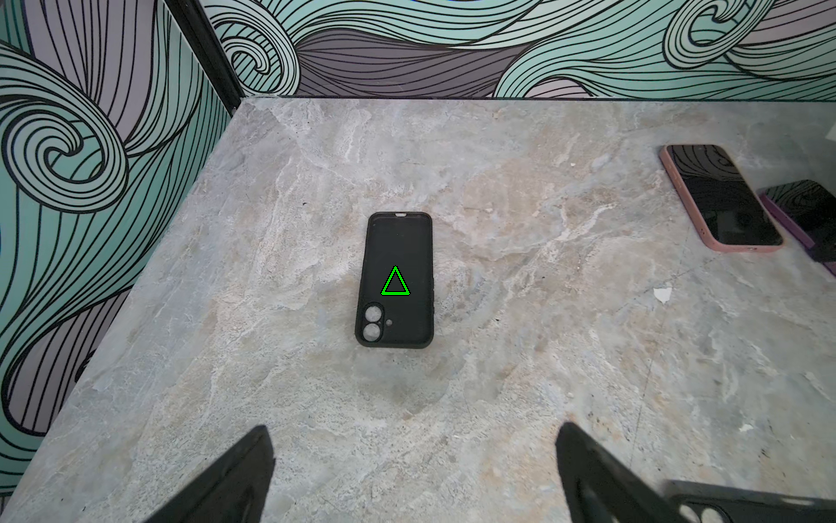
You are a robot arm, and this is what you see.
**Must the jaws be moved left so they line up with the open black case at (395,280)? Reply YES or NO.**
YES

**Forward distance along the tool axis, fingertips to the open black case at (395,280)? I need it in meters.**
0.209 metres ahead.

